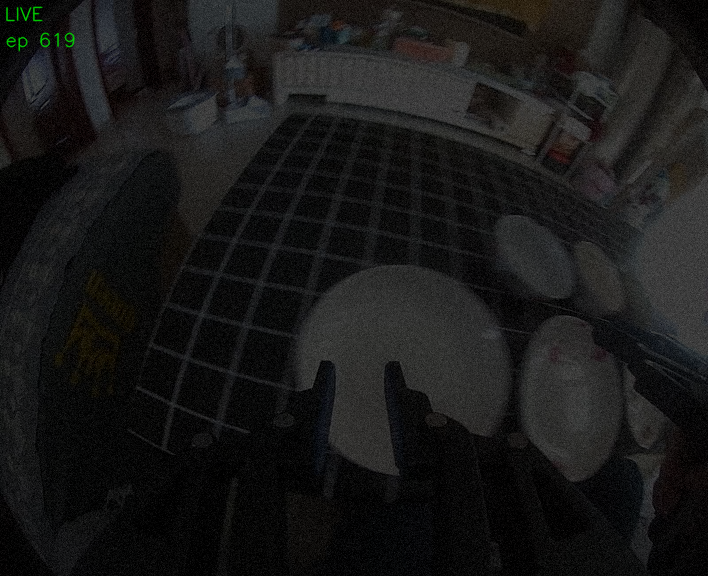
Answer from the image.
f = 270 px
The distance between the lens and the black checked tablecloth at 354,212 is 33 cm.
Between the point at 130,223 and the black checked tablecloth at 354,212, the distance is 41 cm.
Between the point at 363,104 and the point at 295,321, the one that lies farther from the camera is the point at 363,104.
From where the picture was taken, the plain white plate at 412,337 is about 24 cm away.
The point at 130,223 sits 35 cm from the camera.
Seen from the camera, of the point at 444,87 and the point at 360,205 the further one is the point at 444,87.
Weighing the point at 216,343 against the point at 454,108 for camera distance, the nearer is the point at 216,343.
